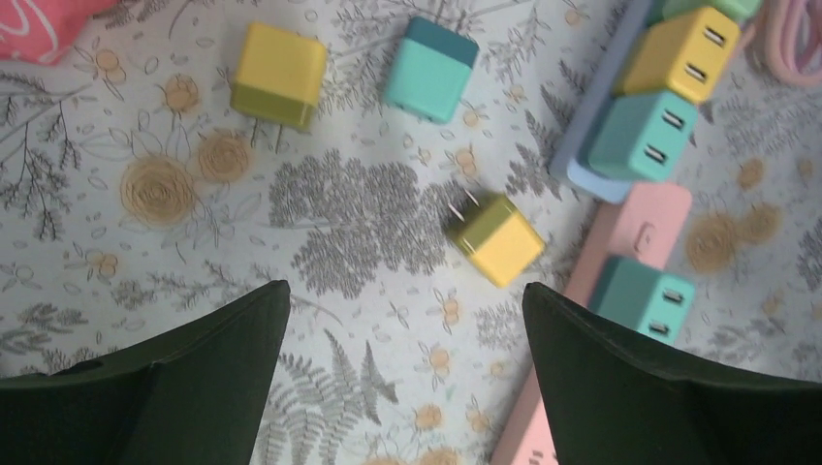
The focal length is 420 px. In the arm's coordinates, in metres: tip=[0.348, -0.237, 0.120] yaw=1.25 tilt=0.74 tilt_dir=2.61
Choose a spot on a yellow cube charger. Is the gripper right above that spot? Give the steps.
Yellow cube charger: pixel (683, 52)
Spot straight below the gripper: (375, 240)
Error right in the picture ≈ 0.137 m
Error up in the picture ≈ 0.097 m
Picture right, in the arm's axes = (cos(yaw), sin(yaw)) = (cos(1.25), sin(1.25)) = (0.315, 0.949)
Picture up, in the arm's axes = (-sin(yaw), cos(yaw)) = (-0.949, 0.315)
Move = error right × picture right + error up × picture up = 0.137 × (0.315, 0.949) + 0.097 × (-0.949, 0.315) = (-0.049, 0.161) m
Target = tip + move = (0.348, -0.237) + (-0.049, 0.161) = (0.299, -0.076) m
Distance to move = √((-0.049)² + 0.161²) = 0.168 m
Lined up (within 0.02 m)? 0.168 ≥ 0.02, so no
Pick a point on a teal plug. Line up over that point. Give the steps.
Teal plug: pixel (641, 297)
Spot straight below the gripper: (375, 240)
Error right in the picture ≈ 0.132 m
Error up in the picture ≈ -0.024 m
Picture right, in the arm's axes = (cos(yaw), sin(yaw)) = (cos(1.25), sin(1.25)) = (0.315, 0.949)
Picture up, in the arm's axes = (-sin(yaw), cos(yaw)) = (-0.949, 0.315)
Move = error right × picture right + error up × picture up = 0.132 × (0.315, 0.949) + (-0.024) × (-0.949, 0.315) = (0.064, 0.118) m
Target = tip + move = (0.348, -0.237) + (0.064, 0.118) = (0.412, -0.119) m
Distance to move = √(0.064² + 0.118²) = 0.134 m
Lined up to begin with (within 0.02 m)? 0.134 ≥ 0.02, so no
